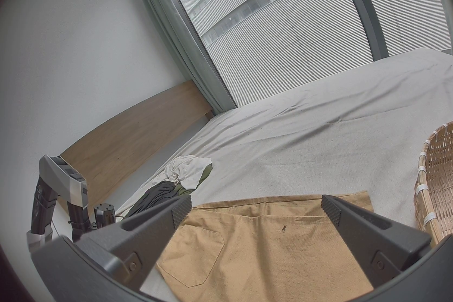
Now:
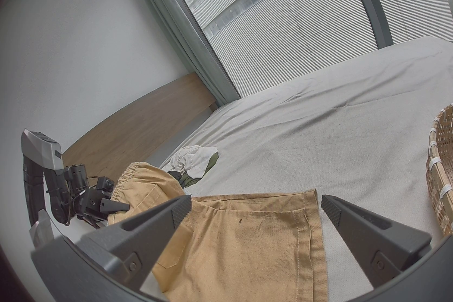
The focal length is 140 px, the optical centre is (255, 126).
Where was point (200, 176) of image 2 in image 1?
[194, 188]
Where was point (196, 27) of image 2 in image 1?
[194, 35]
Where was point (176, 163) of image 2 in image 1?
[170, 173]
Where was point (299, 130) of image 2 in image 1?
[292, 145]
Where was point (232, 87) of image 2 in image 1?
[228, 96]
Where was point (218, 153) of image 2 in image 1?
[211, 165]
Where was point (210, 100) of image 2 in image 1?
[206, 109]
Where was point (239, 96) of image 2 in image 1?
[235, 106]
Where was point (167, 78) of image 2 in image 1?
[164, 86]
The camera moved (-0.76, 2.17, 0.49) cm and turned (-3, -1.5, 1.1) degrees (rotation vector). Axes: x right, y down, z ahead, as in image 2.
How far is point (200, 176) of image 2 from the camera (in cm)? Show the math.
Same point in image 1: (194, 188)
Lens distortion: too large to triangulate
Depth ≈ 48.0 cm
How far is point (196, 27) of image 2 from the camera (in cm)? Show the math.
Same point in image 1: (194, 35)
Lens distortion: too large to triangulate
Depth ≈ 116.9 cm
